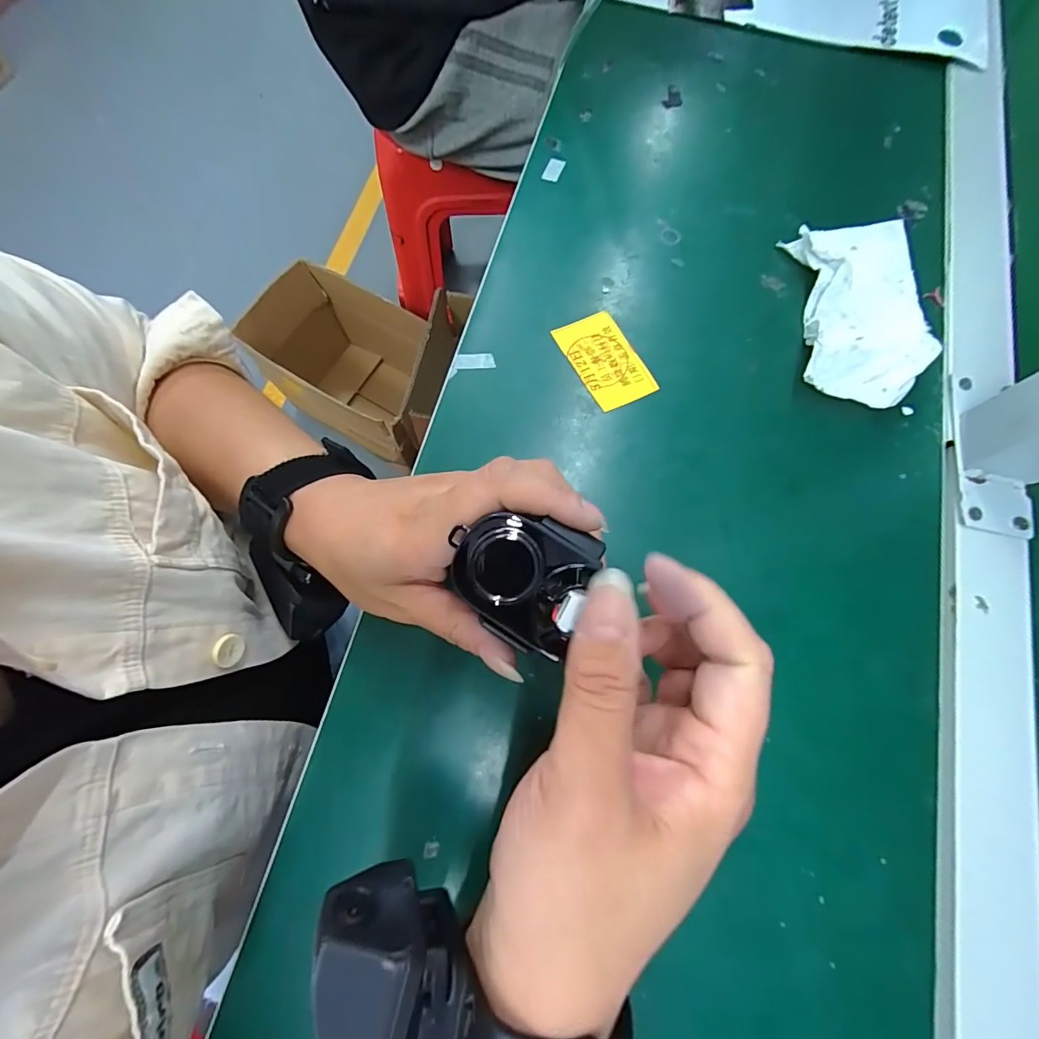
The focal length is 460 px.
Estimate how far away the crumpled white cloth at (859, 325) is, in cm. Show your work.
Edge pixels: (847, 227), (884, 409)
Physical span: about 11.5 cm
Span in the image = sqrt((884 - 847)^2 + (409 - 227)^2) = 186 px
Depth = focal length * physical span / span in the image = 460 * 11.5 / 186 = 28.4 cm
